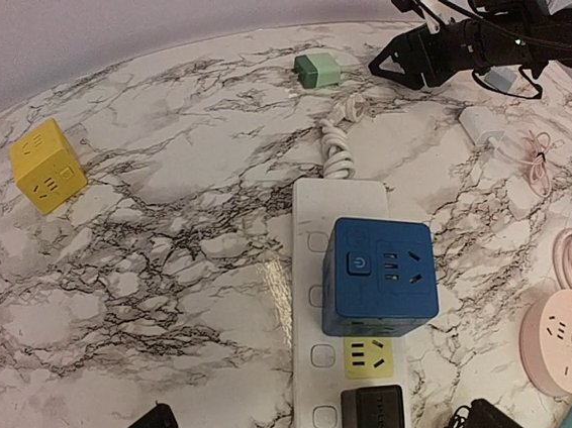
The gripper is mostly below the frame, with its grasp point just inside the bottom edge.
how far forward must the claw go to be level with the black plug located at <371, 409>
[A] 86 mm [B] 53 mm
B

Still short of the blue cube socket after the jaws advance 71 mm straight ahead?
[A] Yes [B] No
A

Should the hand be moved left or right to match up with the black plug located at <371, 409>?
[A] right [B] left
A

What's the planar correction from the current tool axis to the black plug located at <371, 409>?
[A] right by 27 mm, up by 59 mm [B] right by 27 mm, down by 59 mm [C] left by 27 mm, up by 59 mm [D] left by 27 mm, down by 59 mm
B

